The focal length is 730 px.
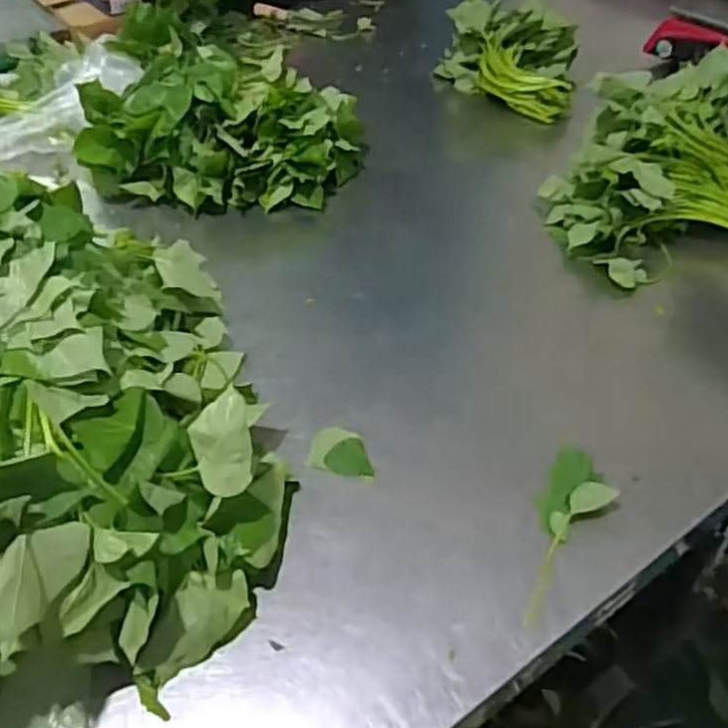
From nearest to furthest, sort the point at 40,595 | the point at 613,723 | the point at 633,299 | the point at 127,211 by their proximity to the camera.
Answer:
the point at 40,595, the point at 633,299, the point at 127,211, the point at 613,723

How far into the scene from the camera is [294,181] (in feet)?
3.06

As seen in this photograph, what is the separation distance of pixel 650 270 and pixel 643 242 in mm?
40

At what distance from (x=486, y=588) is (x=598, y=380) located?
26.1 centimetres

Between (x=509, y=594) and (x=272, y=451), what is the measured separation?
23.5 cm

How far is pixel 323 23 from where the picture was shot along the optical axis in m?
1.40

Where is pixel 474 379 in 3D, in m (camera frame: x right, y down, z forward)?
(0.106, 0.014, 0.717)

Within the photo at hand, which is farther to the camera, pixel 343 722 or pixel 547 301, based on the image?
pixel 547 301

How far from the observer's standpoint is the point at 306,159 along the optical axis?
0.93 meters

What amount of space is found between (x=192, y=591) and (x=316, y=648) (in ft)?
0.32

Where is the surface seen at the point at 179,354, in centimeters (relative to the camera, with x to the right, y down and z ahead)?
(-15.7, -0.9, 60.7)

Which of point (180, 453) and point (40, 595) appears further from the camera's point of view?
point (180, 453)

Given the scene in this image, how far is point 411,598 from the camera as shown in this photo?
0.57m

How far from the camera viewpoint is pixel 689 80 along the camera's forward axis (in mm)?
911

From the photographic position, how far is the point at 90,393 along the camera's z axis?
52.9cm

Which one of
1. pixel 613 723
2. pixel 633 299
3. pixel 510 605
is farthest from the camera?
pixel 613 723

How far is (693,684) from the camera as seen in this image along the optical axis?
4.356ft

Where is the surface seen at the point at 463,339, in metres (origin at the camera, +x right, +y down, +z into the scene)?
(0.103, -0.027, 0.772)

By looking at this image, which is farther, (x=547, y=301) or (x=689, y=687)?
(x=689, y=687)

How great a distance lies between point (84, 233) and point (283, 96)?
46.2 centimetres

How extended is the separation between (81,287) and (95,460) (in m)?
0.14

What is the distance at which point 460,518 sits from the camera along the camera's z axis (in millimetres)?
615

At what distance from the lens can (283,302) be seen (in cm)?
84.0
